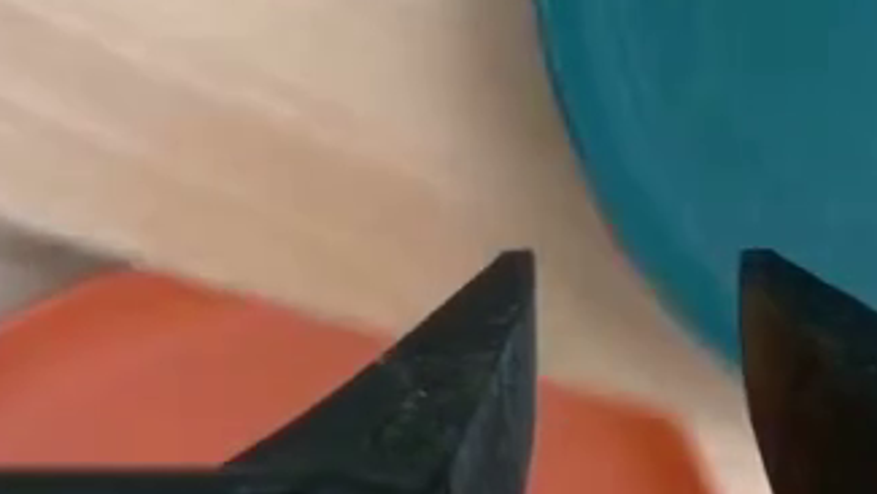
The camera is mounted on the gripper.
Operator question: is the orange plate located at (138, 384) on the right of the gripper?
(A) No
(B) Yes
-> (A) No
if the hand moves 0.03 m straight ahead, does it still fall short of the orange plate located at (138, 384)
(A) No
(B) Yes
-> (B) Yes
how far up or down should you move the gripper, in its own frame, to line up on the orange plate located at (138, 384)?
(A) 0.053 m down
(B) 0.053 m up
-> (A) 0.053 m down
